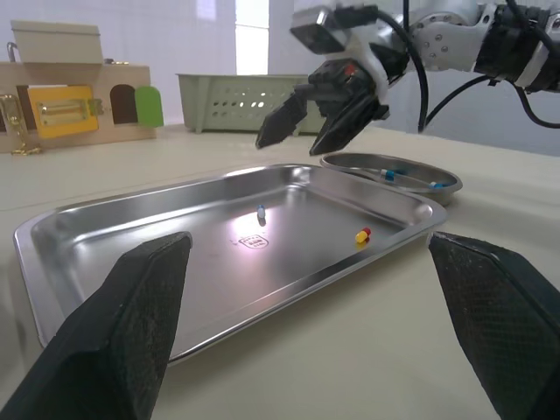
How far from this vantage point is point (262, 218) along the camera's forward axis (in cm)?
32.3

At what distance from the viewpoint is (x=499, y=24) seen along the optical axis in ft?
0.981

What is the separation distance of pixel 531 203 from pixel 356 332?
1.055ft

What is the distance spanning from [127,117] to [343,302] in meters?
0.566

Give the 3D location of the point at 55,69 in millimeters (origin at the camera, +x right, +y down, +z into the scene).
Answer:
(-351, -219, 525)

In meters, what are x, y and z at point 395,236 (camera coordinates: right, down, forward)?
(0.080, 0.018, 0.244)

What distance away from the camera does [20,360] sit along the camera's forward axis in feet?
0.525

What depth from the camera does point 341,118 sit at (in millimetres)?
299

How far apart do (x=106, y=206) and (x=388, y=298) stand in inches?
9.34

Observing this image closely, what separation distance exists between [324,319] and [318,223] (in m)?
0.131

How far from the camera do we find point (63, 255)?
24.7 cm

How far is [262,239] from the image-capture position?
0.284 metres

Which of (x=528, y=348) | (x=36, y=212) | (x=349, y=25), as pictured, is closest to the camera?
(x=528, y=348)

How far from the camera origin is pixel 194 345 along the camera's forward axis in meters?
0.141

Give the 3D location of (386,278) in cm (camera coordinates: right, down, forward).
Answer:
(7.1, 4.6, 23.4)

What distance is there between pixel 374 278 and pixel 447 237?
0.480 feet

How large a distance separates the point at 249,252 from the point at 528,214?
294 mm

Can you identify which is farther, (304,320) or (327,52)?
(327,52)

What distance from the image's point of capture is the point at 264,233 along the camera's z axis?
29.4 cm

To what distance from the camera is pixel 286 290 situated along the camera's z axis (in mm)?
179

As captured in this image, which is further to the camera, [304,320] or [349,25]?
[349,25]

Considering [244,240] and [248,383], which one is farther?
[244,240]

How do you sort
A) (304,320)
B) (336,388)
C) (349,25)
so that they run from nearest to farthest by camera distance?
(336,388), (304,320), (349,25)
